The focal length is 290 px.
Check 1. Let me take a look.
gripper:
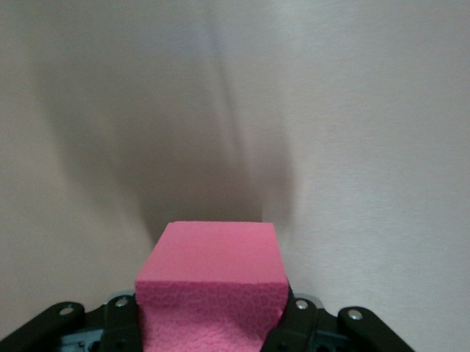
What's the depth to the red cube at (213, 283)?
11.0 cm
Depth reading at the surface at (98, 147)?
18.2 cm
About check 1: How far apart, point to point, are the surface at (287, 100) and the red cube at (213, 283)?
10.8 cm
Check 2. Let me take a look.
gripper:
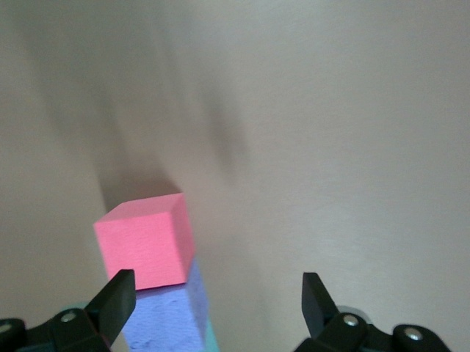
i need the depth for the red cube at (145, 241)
21.9 cm
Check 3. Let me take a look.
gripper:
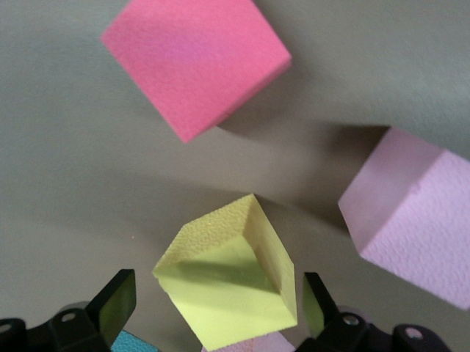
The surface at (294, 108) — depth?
17.8 cm
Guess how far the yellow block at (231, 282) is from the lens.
15.3 cm
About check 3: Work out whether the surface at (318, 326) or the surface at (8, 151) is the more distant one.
the surface at (8, 151)
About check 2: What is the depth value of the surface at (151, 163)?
26.6 cm
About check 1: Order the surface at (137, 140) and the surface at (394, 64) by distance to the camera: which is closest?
the surface at (394, 64)
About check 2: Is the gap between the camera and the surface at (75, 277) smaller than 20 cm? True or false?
false
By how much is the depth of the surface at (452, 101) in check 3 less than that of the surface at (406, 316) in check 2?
12.5 cm
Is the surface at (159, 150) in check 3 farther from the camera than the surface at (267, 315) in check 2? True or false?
false
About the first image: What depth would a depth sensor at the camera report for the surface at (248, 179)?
17.5 cm
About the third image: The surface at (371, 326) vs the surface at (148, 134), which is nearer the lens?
the surface at (371, 326)
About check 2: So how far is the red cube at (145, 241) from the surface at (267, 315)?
15.6 cm
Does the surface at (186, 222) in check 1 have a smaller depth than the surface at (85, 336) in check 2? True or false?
false
